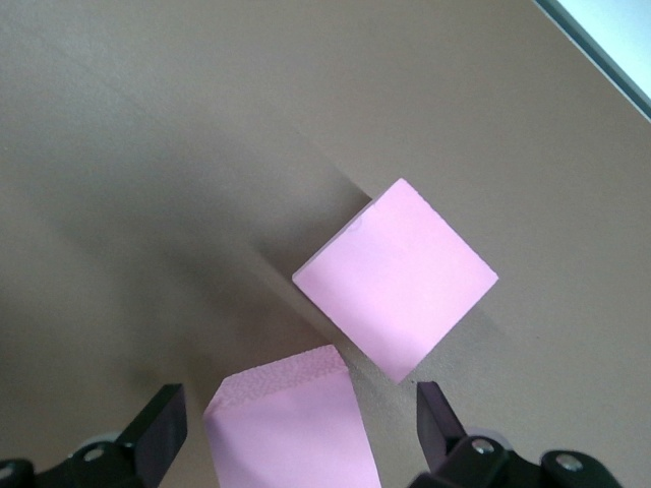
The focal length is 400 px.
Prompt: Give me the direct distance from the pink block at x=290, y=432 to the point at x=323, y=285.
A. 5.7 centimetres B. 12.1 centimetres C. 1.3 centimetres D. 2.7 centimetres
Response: A

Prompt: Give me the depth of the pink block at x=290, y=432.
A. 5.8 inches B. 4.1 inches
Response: A

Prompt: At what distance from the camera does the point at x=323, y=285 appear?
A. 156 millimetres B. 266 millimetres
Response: A

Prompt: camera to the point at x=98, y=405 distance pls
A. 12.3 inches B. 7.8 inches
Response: B

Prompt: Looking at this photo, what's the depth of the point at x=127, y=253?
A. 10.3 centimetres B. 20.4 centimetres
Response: B

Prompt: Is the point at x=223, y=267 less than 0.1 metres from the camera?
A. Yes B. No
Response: B

